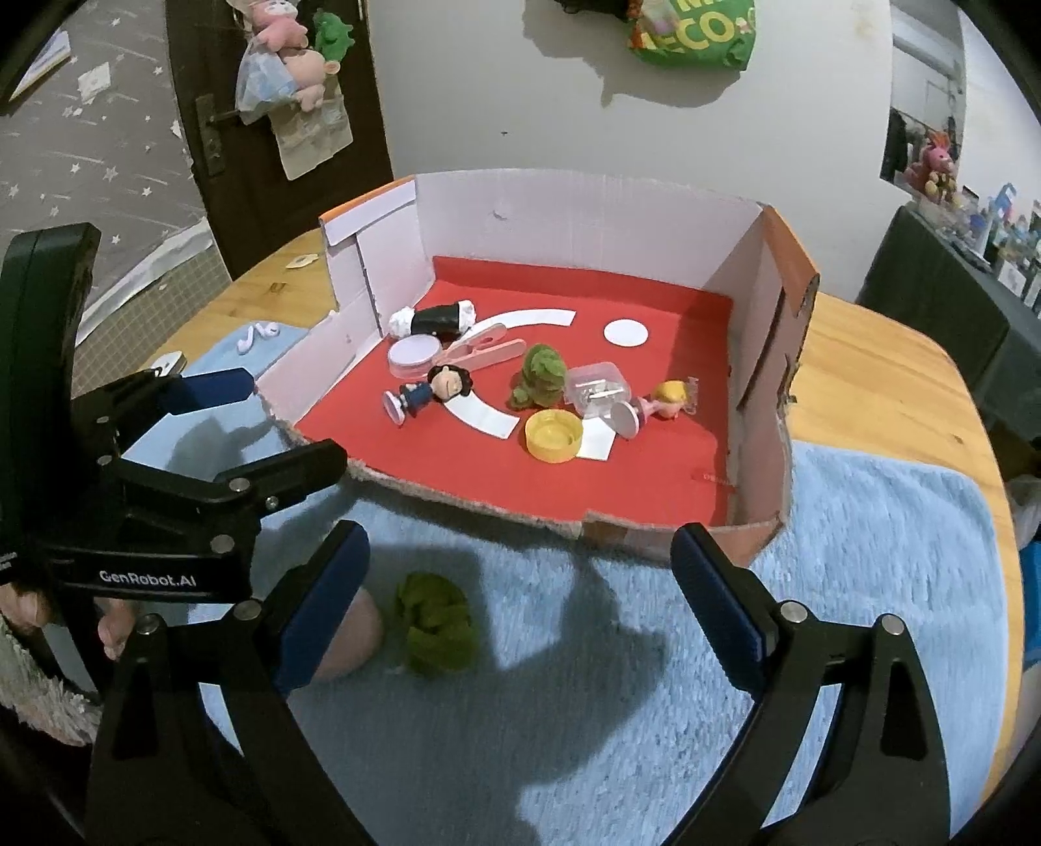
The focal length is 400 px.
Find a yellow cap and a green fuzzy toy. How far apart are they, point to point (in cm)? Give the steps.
Yellow cap: at (551, 433), depth ~ 21.4 cm
Green fuzzy toy: at (544, 368), depth ~ 21.7 cm
Gap across the image ~ 3.5 cm
Depth gap = 21.7 - 21.4 = 0.3 cm
Distance = sqrt(gap across the image**2 + depth gap**2) = sqrt(3.5**2 + 0.3**2) = 3.5 cm
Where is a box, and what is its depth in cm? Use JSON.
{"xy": [554, 256], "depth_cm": 30.3}
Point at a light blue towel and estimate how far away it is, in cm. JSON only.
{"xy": [598, 712], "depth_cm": 12.7}
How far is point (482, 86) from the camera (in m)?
1.016
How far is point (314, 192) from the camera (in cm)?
111.1
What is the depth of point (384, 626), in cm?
15.9
